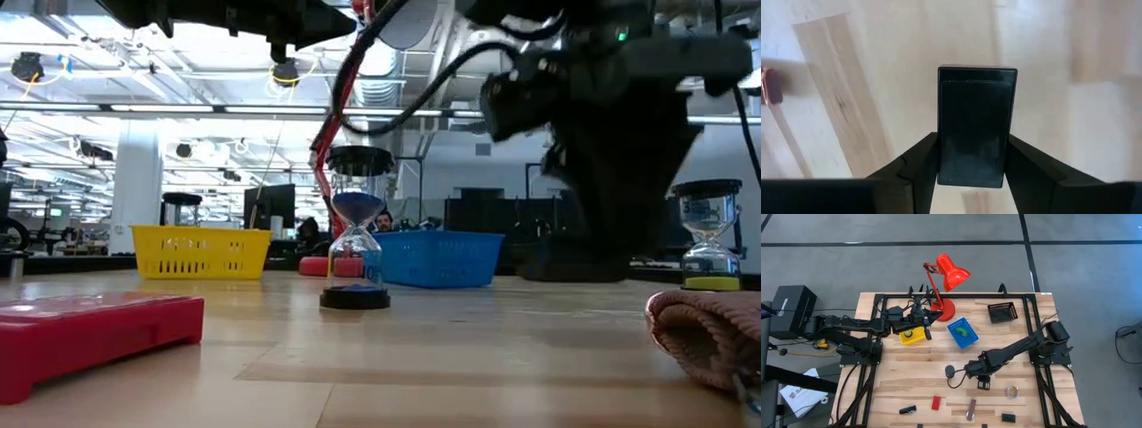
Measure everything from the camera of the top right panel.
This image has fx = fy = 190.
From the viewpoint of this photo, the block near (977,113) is 8.8 cm away.
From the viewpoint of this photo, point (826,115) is 15.3 cm away.
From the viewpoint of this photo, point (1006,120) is 8.8 cm away.
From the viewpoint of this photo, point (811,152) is 16.4 cm away.
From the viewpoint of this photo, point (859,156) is 16.3 cm away.
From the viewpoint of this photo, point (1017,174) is 8.3 cm away.
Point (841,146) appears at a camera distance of 16.1 cm.
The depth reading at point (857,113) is 15.1 cm.
